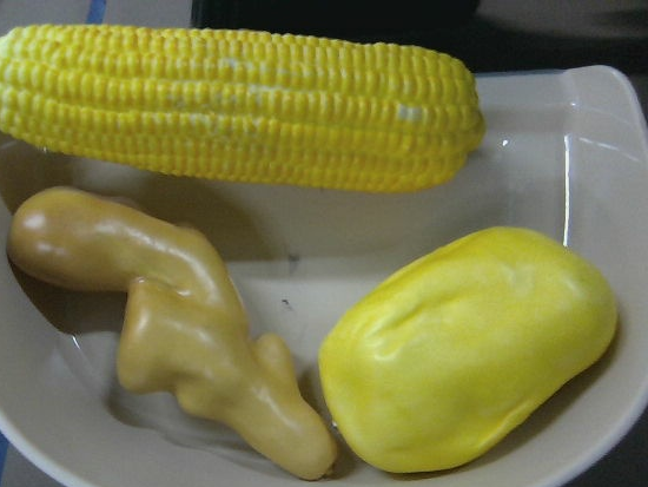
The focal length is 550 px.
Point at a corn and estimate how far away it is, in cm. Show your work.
Position in the image: (224, 106)
Endpoints: (187, 175), (199, 30)
Size in the image = √((199 − 187)² + (175 − 30)²) = 145 px
Real size ≈ 4.6 cm
Distance from the camera = focal length × real size ÷ size in the image = 550 × 4.6 ÷ 145 = 17.4 cm
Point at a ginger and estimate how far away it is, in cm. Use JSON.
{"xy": [177, 342], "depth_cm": 17.2}
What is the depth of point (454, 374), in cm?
15.3
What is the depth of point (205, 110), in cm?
17.3
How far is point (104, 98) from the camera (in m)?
0.17
